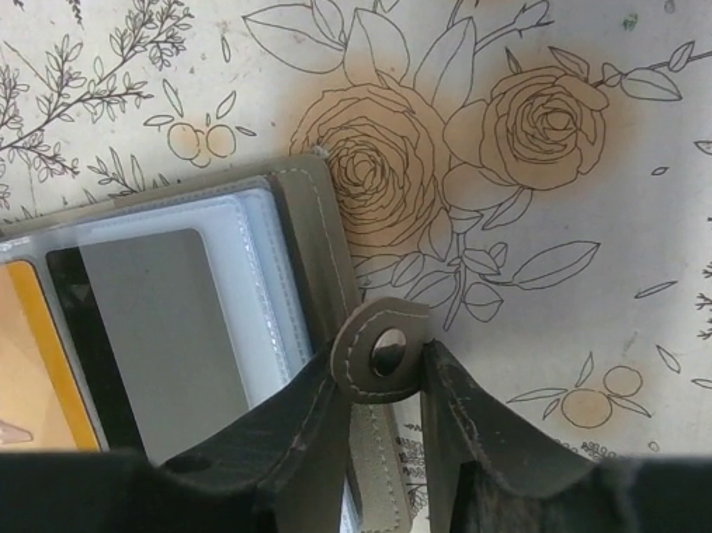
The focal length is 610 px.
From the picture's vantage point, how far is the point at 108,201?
0.551 ft

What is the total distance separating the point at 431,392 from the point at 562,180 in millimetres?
54

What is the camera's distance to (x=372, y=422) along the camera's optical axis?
155 mm

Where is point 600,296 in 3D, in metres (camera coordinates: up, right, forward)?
(-0.007, 0.055, 0.134)

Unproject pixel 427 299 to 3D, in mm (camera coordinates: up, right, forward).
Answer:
(-8, 18, 147)

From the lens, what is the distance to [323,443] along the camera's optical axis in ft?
0.308

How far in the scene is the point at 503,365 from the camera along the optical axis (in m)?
0.146

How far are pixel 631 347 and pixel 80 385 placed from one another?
14.3cm

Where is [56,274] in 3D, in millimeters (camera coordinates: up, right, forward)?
(-2, -77, 161)

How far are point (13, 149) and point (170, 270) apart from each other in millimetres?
64

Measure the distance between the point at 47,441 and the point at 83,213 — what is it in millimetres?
67

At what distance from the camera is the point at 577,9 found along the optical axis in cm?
12.1

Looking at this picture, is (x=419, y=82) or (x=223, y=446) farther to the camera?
(x=419, y=82)

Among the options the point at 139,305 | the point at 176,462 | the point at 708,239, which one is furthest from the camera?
the point at 139,305

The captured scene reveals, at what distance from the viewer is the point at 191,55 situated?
149 mm

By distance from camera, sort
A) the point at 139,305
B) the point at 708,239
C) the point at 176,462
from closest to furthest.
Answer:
the point at 176,462 → the point at 708,239 → the point at 139,305

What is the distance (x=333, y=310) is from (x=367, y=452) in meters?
0.039

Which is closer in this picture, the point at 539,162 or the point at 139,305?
the point at 539,162

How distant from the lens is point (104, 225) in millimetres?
153

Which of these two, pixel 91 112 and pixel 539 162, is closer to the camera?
pixel 539 162

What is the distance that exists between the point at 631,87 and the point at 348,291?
7.8cm

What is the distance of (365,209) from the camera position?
146 millimetres

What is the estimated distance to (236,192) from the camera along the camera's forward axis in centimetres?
14.0
